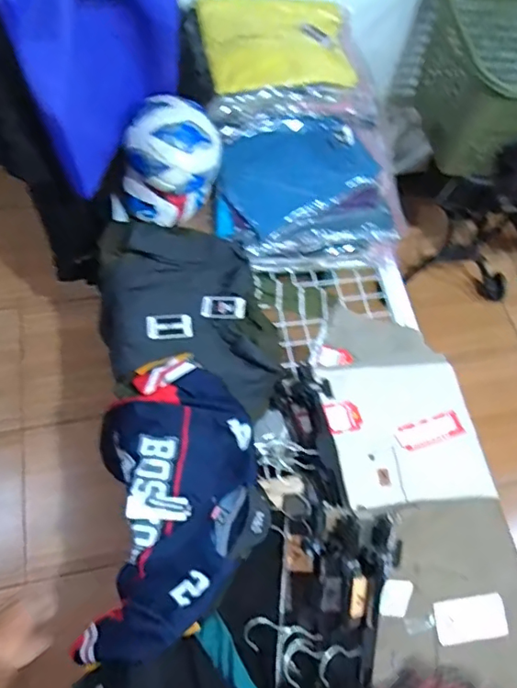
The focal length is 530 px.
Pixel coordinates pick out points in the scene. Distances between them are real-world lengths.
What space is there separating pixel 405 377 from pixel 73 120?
807 mm

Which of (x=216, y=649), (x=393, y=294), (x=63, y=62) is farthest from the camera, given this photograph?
(x=393, y=294)

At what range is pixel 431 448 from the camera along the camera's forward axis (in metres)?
0.983

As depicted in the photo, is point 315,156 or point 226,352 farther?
point 315,156

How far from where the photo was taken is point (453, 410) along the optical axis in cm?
102.1

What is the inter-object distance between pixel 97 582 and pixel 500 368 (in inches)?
52.59

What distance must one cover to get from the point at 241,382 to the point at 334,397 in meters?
0.189

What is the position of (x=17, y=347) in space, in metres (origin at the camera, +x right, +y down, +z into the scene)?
(-0.717, 0.009, 1.559)

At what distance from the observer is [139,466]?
96.3cm

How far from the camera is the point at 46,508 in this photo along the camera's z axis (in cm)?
140.1

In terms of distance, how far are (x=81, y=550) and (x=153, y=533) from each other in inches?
22.21

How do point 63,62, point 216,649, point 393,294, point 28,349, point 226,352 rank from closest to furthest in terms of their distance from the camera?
point 216,649 → point 63,62 → point 226,352 → point 393,294 → point 28,349

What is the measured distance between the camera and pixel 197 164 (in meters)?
1.100

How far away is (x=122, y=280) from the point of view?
111.1 cm

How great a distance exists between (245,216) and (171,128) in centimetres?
25.0

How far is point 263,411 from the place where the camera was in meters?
1.054

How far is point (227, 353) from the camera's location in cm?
109.2

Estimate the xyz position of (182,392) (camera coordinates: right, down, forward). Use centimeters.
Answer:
(-14.4, 9.1, 99.1)

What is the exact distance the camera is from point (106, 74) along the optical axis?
3.198ft

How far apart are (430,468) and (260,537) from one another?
342 millimetres

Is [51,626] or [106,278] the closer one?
[106,278]

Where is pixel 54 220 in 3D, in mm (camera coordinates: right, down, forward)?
(-503, -305, 1286)

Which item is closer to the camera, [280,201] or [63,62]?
[63,62]
